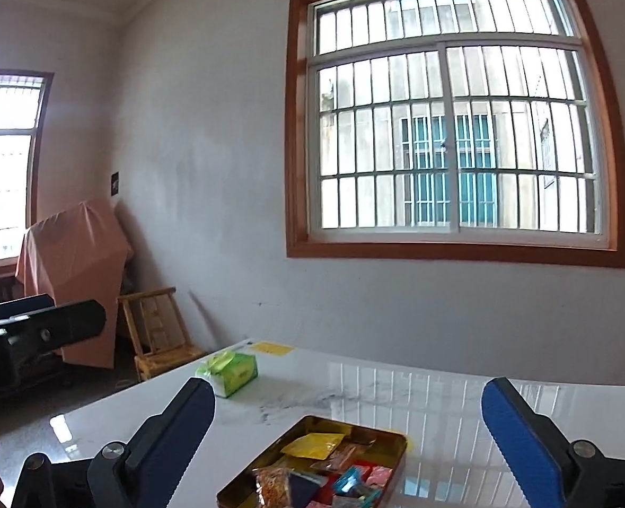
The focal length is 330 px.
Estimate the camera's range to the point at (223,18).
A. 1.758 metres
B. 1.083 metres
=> A
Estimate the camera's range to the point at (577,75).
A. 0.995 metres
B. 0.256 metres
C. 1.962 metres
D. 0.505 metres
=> A
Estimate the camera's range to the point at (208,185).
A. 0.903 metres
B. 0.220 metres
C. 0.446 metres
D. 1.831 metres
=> D
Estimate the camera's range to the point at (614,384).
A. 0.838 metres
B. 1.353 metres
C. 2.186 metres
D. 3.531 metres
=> A
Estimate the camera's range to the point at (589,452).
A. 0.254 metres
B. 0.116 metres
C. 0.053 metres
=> C
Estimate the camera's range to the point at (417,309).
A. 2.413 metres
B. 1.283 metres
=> B
